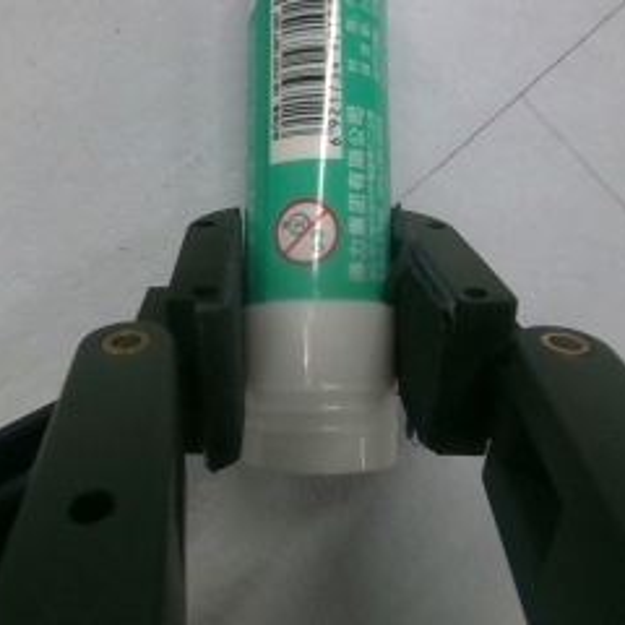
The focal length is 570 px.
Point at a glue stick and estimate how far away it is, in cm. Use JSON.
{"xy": [319, 376], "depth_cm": 7.7}
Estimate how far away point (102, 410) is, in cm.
6.1
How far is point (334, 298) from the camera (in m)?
0.078
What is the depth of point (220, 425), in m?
0.076
